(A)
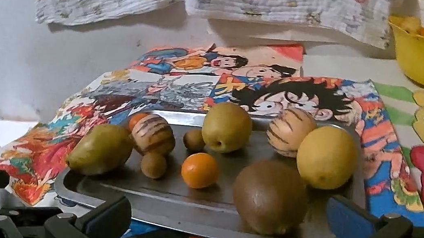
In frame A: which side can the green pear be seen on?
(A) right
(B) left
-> B
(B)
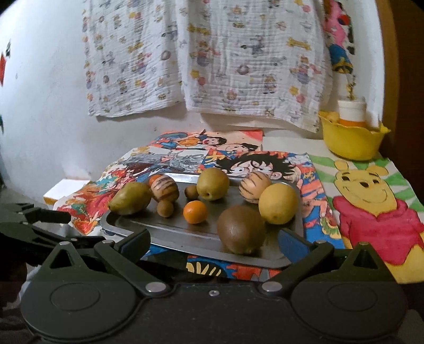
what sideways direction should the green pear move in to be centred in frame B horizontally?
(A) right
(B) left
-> A
